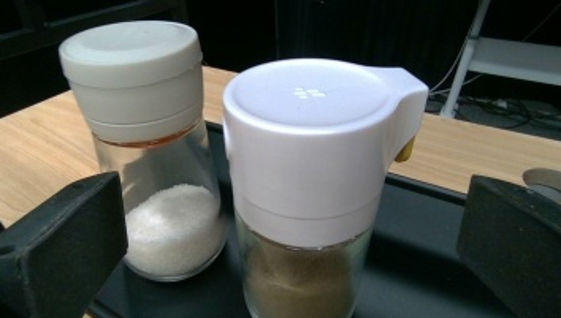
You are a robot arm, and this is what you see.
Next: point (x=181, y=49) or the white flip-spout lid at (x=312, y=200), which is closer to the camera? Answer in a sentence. Of point (x=181, y=49) and the white flip-spout lid at (x=312, y=200), nearest the camera position is the white flip-spout lid at (x=312, y=200).
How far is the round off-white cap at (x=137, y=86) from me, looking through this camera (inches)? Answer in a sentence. The z-distance from the camera to the round off-white cap at (x=137, y=86) is 5.0 inches.
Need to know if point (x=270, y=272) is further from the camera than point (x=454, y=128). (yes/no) no
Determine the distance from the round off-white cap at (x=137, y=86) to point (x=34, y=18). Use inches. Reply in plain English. Straight-line distance, the round off-white cap at (x=137, y=86) to point (x=34, y=18): 4.6 inches.
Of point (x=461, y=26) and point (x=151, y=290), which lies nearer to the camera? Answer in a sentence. In this photo, of point (x=461, y=26) and point (x=151, y=290), the one closer to the camera is point (x=151, y=290).
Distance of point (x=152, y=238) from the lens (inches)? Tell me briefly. In camera coordinates, point (x=152, y=238) has a depth of 7.0 inches.
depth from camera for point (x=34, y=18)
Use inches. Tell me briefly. The range from the camera to point (x=34, y=18) is 7.4 inches.
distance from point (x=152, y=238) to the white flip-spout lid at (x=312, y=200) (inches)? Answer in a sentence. The distance separating point (x=152, y=238) and the white flip-spout lid at (x=312, y=200) is roughly 4.2 inches.
